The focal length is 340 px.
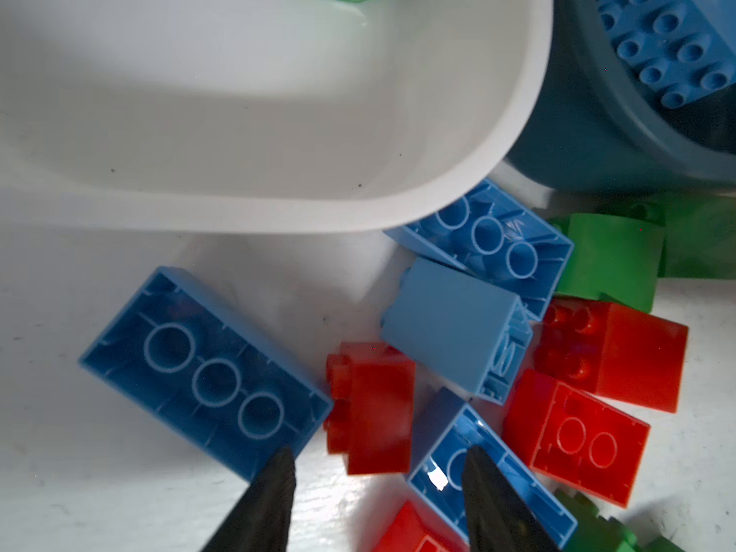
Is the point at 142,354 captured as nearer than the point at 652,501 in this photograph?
Yes

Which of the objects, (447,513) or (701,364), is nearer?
(447,513)

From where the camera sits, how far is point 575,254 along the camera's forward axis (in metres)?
0.131

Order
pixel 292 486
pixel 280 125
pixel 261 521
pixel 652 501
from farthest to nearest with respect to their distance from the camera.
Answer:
pixel 652 501 > pixel 280 125 > pixel 292 486 > pixel 261 521

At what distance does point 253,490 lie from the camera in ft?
0.253

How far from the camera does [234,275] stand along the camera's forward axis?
0.122 meters

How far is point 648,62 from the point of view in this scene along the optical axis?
0.147 metres

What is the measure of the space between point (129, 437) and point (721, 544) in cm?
27.7

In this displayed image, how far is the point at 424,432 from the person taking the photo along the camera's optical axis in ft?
0.399

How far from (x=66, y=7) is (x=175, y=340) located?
0.350 feet

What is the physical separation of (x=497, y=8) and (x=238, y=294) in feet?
0.368

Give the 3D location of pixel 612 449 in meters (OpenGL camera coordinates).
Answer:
(0.095, -0.063, -0.130)

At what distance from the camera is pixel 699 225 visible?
128 mm

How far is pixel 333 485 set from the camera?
0.129 m

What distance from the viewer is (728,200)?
131 millimetres

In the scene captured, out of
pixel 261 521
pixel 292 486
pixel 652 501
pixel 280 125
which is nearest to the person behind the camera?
pixel 261 521

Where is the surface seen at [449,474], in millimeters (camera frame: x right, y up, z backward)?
(28, -63, -115)

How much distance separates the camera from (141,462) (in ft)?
0.379

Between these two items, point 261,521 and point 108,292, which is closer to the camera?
point 261,521

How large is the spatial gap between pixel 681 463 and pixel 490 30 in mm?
208

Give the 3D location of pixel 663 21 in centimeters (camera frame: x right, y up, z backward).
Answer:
(12.2, 9.8, -13.3)

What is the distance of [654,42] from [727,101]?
0.061 m

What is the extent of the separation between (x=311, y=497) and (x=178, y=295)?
8.3 centimetres
